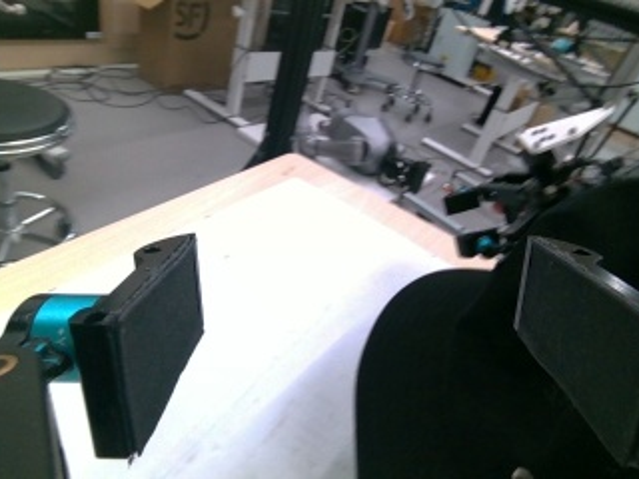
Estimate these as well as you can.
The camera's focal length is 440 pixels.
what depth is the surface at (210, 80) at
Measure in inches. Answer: 106.3
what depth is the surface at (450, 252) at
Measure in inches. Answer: 25.8
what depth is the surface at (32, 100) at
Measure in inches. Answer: 39.9
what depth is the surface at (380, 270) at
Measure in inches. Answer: 22.2
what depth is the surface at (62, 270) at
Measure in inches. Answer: 17.2
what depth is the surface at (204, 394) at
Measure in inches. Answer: 14.2
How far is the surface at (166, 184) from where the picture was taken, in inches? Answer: 68.9
